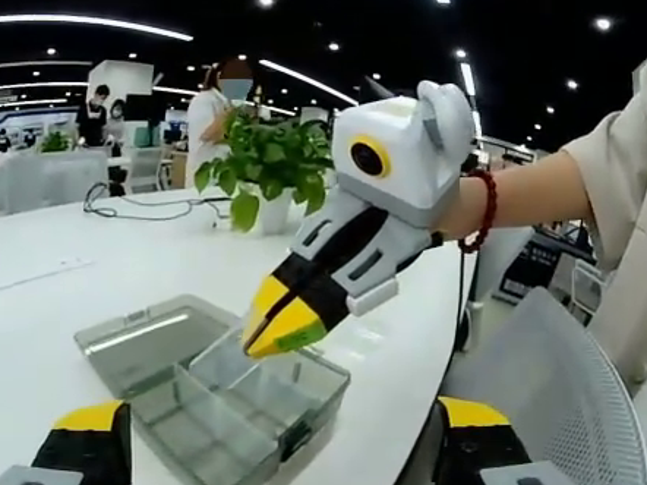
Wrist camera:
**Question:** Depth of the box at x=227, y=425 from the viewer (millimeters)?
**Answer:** 190 millimeters

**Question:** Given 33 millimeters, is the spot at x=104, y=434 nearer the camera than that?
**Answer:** no

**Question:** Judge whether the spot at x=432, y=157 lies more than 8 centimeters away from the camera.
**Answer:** yes

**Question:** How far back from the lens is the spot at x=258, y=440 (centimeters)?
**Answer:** 17.2 centimeters

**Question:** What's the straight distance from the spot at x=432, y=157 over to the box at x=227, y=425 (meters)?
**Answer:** 0.225 meters

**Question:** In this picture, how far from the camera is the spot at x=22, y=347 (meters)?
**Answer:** 0.208 meters

